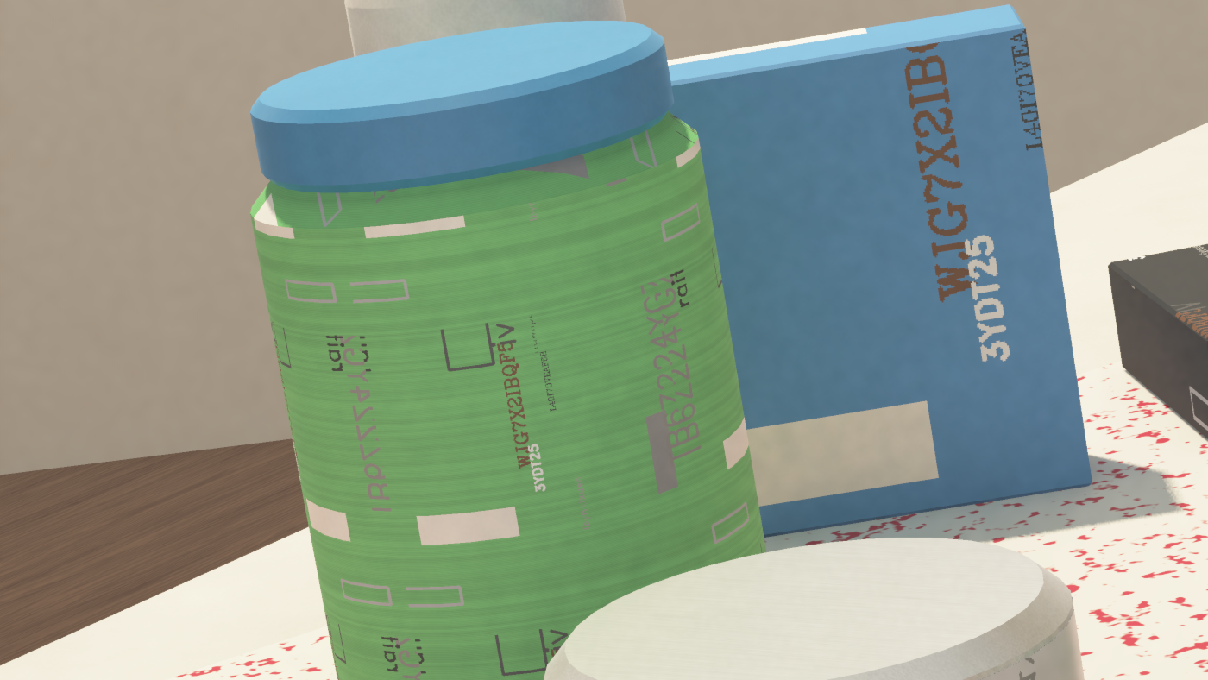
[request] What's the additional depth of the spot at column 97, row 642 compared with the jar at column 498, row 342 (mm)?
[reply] 137
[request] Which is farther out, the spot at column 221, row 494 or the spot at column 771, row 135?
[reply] spot at column 221, row 494
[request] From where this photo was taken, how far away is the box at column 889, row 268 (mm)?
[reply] 867
